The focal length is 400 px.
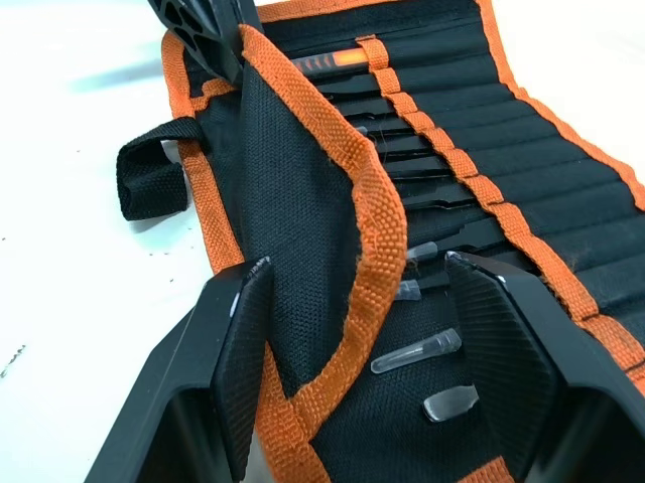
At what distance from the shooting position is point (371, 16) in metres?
0.196

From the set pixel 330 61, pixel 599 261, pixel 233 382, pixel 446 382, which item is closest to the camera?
pixel 233 382

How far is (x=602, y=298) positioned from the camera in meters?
0.114

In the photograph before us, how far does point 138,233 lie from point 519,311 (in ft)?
0.394

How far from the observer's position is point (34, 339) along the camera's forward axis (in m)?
0.112

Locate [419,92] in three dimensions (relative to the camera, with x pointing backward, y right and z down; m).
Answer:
(-0.186, 0.046, -0.068)

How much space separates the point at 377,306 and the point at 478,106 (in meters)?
0.138

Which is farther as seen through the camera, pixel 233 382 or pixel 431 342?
pixel 431 342

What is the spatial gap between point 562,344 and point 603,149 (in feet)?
0.480

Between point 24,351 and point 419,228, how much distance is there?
0.119 meters

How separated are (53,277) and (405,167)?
122 mm

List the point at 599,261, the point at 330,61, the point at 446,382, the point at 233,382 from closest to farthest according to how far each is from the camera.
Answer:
the point at 233,382
the point at 446,382
the point at 599,261
the point at 330,61

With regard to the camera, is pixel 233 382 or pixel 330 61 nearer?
pixel 233 382

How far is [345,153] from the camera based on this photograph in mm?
106

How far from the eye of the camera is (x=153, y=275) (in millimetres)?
129

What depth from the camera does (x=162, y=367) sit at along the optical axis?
61 millimetres

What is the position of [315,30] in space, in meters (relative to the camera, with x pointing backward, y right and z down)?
(-0.190, -0.003, -0.099)

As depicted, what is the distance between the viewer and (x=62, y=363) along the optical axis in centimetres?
10.9

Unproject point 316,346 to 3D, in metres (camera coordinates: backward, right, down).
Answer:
(-0.095, -0.001, 0.026)

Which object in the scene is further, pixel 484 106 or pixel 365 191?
pixel 484 106

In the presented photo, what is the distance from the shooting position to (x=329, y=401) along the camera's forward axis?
0.088 metres

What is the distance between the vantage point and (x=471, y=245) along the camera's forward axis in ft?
0.389

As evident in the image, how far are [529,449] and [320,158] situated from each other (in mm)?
80
